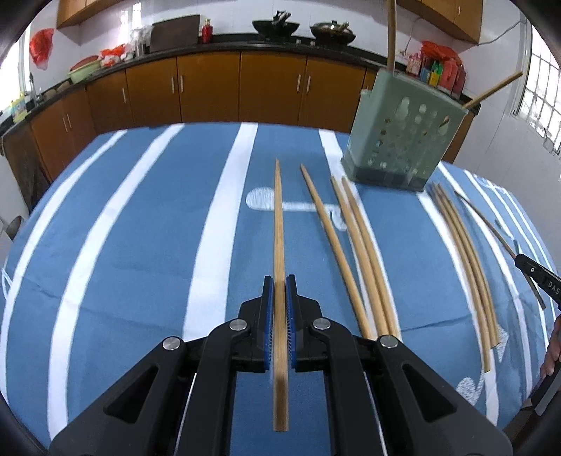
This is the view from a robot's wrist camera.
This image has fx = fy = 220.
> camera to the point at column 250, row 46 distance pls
It's 89.1 cm away.
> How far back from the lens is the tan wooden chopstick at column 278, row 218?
17.4 cm.
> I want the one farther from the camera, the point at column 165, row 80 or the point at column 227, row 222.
The point at column 165, row 80 is the more distant one.
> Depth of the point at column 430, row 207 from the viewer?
25.0 cm, roughly.
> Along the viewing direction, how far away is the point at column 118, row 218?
It's 18.1 cm away.
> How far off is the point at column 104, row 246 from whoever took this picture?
It's about 15.7 cm away.
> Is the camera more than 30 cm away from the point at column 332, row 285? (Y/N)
N
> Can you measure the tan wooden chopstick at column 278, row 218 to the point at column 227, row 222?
Around 5.0 cm, point to point.
